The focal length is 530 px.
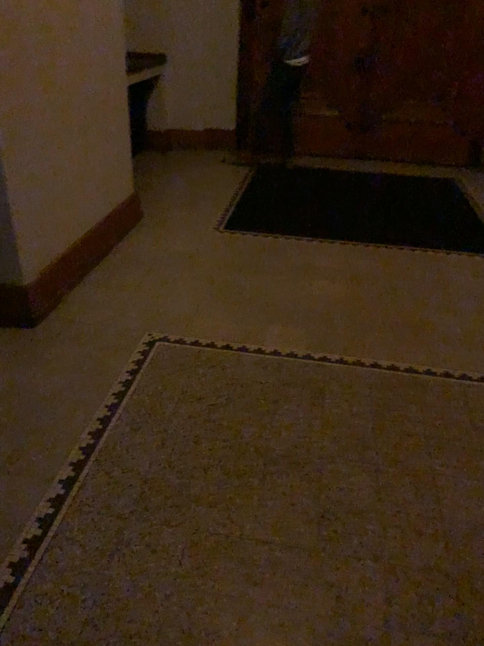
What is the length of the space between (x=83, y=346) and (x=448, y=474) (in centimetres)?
168

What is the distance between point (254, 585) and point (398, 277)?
2313 millimetres

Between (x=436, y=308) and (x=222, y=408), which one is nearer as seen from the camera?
(x=222, y=408)

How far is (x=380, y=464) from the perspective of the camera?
1.96 m

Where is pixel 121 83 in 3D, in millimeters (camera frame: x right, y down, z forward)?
(-801, -1552, 3557)

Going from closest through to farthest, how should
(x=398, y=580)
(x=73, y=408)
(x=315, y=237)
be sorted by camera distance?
(x=398, y=580) → (x=73, y=408) → (x=315, y=237)

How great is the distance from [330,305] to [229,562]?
1718mm

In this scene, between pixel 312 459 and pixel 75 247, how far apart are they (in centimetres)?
189

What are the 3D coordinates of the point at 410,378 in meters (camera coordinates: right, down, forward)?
(0.77, 0.28, 2.43)

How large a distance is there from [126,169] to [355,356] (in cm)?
223

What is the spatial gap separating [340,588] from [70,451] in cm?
103

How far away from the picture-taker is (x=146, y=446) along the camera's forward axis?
1.98m

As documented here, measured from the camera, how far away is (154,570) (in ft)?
5.07

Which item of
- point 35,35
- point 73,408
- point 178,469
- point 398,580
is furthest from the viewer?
point 35,35

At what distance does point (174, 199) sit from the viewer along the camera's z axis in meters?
4.49

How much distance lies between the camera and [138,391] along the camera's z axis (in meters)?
2.27

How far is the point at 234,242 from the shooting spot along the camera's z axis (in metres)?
3.74

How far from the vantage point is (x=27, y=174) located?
249cm

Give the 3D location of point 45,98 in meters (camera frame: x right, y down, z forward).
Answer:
(-0.95, -1.05, 2.58)

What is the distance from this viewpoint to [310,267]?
3.45 m

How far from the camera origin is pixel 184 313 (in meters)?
2.86

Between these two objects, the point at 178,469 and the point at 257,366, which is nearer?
the point at 178,469

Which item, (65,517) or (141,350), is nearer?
(65,517)
